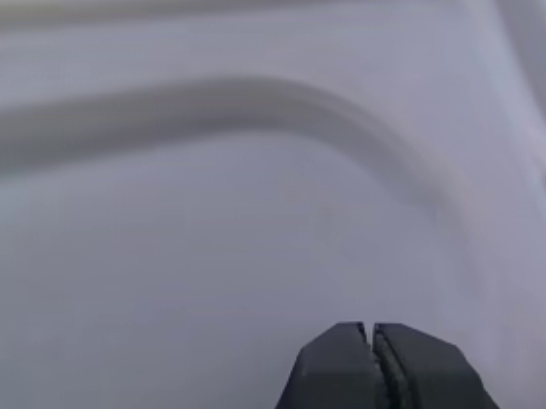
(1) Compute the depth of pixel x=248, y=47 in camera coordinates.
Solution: 121 millimeters.
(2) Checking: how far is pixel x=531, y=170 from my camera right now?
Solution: 131 millimeters.
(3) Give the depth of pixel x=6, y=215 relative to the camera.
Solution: 93 millimeters.
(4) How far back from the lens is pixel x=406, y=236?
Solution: 115 millimeters.
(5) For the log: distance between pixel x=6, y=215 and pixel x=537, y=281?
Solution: 79 millimeters.
